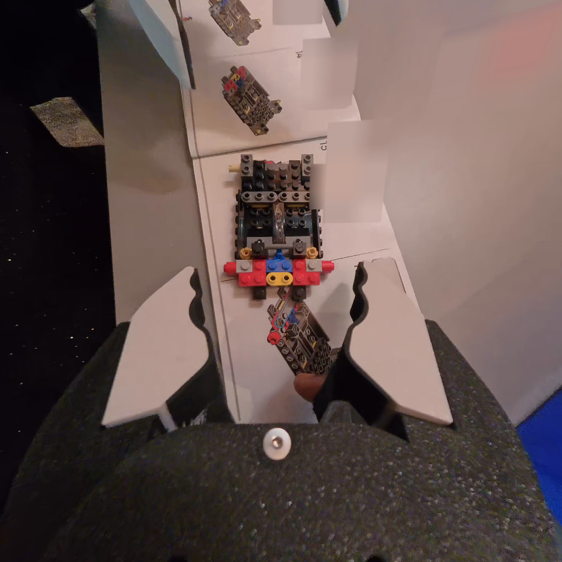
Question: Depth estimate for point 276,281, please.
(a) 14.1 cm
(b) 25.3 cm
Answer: (a) 14.1 cm

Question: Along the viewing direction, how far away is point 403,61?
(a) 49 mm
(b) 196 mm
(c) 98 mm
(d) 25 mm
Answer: (b) 196 mm

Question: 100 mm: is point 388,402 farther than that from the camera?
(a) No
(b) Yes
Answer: (a) No

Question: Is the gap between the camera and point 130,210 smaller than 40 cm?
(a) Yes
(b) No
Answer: (a) Yes

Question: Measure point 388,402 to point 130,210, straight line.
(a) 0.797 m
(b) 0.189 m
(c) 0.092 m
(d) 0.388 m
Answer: (b) 0.189 m

